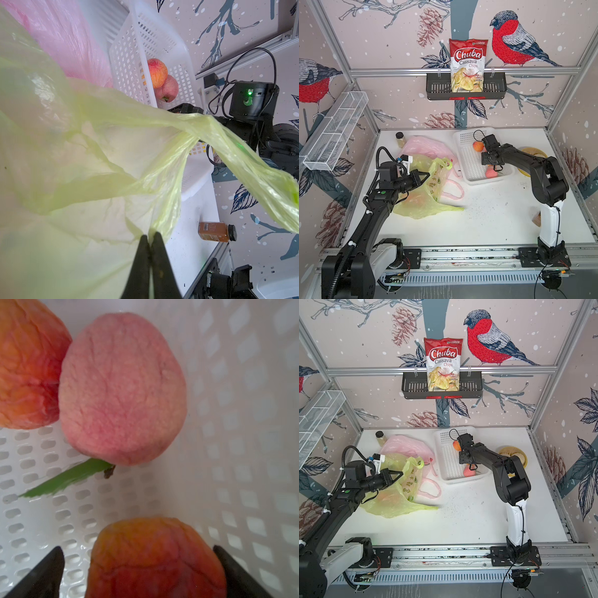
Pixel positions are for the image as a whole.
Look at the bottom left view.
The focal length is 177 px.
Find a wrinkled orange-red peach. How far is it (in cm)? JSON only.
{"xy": [154, 568], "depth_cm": 6.8}
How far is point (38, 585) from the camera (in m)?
0.072
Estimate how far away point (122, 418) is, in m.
0.070
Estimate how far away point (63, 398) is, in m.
0.071
